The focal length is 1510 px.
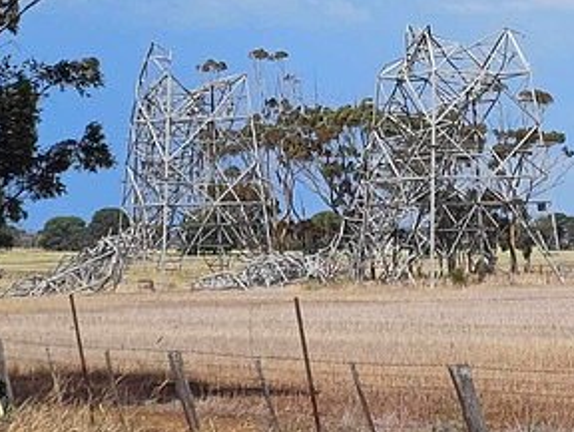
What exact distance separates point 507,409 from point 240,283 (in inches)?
2252

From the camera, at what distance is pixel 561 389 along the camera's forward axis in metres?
23.6

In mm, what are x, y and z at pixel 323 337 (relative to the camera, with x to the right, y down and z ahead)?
(939, 3078, 38401)

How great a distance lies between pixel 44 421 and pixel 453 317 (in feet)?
99.5

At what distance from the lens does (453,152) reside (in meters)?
74.6

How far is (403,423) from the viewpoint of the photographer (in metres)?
19.9

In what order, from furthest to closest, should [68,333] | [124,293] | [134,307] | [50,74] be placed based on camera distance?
[124,293] → [134,307] → [68,333] → [50,74]

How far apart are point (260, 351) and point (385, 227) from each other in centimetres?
4437

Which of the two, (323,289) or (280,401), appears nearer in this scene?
(280,401)

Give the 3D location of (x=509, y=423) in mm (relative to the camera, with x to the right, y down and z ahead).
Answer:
(2940, 2740, 19998)

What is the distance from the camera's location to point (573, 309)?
49.0 metres

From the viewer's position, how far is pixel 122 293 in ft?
244

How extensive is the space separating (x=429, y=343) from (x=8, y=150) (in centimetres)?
1511

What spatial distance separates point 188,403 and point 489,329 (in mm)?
22521

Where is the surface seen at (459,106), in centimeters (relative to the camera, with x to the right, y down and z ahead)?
(839, -533, 7304)

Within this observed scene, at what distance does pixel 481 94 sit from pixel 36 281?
24.3 m

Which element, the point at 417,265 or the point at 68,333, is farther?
the point at 417,265

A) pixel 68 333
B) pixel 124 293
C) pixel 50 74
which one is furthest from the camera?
pixel 124 293

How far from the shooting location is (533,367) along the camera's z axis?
27693 millimetres

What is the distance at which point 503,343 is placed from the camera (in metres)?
34.0

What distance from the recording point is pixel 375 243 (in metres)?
78.9

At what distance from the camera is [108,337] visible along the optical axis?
134 ft
